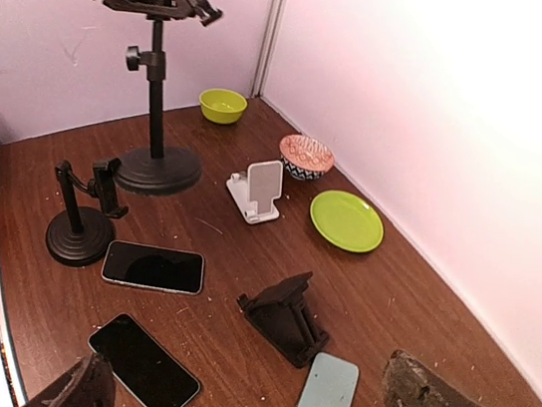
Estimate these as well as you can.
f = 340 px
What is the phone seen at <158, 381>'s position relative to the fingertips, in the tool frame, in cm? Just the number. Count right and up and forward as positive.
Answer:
-10, -27, 18
